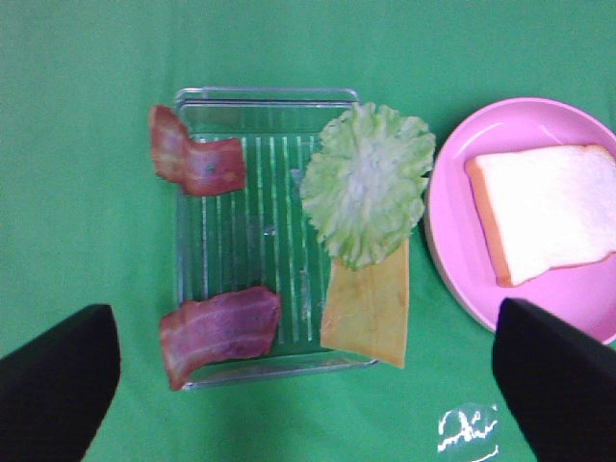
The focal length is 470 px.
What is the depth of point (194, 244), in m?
0.35
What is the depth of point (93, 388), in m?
0.11
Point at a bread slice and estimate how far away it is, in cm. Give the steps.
Pixel: (544, 199)
Edge pixels: (535, 148), (568, 266)
Size in the image = sqrt((568 - 535)^2 + (266 - 148)^2) = 123 px
Physical size ≈ 10.0 cm
Depth = focal length * physical size / size in the image = 470 * 10.0 / 123 = 38.2 cm
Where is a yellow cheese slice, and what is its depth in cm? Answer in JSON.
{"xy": [364, 321], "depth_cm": 33.0}
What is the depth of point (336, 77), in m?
0.40
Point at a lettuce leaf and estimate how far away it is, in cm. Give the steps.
Pixel: (362, 187)
Edge pixels: (339, 259), (394, 110)
Size in the image = sqrt((394 - 339)^2 + (259 - 110)^2) = 159 px
Physical size ≈ 11.2 cm
Depth = focal length * physical size / size in the image = 470 * 11.2 / 159 = 33.1 cm
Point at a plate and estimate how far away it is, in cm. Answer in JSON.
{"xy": [578, 294], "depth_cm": 40.3}
